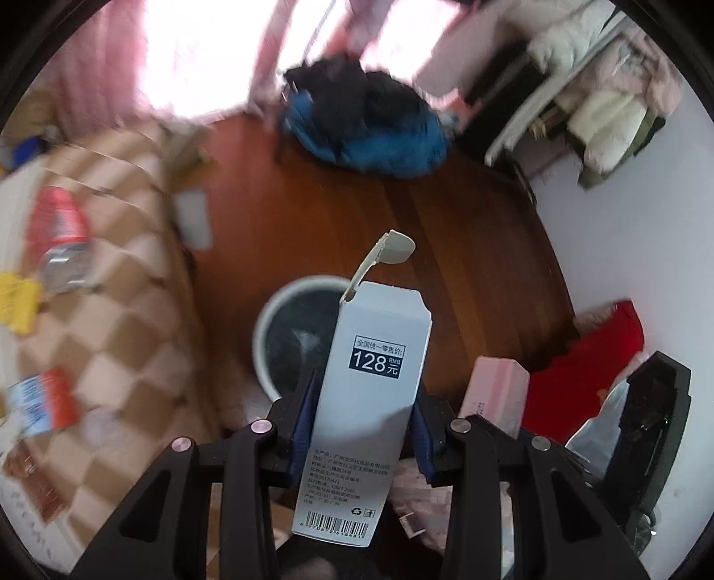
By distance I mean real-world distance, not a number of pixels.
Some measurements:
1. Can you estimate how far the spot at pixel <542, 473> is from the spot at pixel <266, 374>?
36.5 centimetres
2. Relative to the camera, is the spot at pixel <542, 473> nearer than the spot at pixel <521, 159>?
yep
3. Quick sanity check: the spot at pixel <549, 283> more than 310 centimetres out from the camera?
nope
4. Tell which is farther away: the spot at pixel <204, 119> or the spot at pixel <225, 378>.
the spot at pixel <204, 119>
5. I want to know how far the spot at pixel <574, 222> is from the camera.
116.5 centimetres
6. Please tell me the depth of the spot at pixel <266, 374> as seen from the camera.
36.2 centimetres
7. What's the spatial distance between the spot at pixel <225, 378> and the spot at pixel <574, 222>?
178.3 centimetres
